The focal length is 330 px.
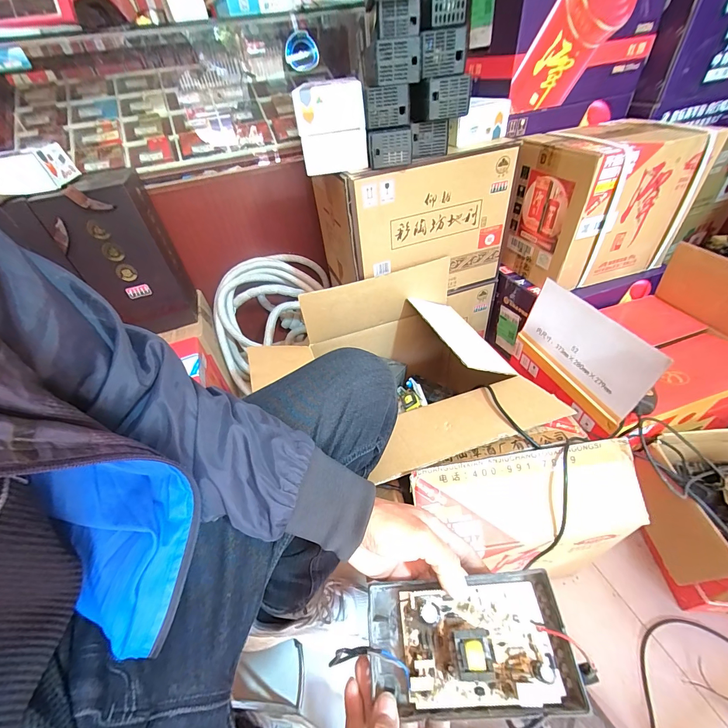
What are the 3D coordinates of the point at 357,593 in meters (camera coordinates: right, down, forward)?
(-0.013, 0.428, 0.619)

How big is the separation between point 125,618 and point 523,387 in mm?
635

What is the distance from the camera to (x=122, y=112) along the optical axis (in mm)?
889

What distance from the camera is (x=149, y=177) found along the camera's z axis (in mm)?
862

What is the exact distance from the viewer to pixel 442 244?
0.77 meters

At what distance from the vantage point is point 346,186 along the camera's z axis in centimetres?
62.1

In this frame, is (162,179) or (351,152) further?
(162,179)

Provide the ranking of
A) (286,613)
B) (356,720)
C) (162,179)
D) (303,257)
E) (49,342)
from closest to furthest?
(49,342)
(356,720)
(286,613)
(162,179)
(303,257)

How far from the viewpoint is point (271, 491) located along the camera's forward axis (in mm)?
293

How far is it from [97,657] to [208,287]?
970 millimetres

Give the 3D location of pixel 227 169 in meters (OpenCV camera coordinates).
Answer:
(-0.365, -0.520, 0.891)

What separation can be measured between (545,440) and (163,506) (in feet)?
1.71

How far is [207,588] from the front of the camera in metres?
0.31

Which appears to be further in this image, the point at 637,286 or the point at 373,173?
the point at 637,286

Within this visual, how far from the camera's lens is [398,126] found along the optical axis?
1.934 feet

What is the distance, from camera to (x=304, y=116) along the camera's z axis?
1.854 ft

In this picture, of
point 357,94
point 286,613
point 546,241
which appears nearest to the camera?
point 286,613

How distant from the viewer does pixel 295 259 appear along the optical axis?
1.09 metres

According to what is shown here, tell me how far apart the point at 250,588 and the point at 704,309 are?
3.258ft

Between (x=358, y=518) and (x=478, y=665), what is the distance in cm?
14.4

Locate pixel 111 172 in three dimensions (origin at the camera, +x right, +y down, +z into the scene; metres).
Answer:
(-0.605, -0.459, 0.797)

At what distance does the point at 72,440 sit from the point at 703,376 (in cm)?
92.0

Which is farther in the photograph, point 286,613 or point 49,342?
point 286,613
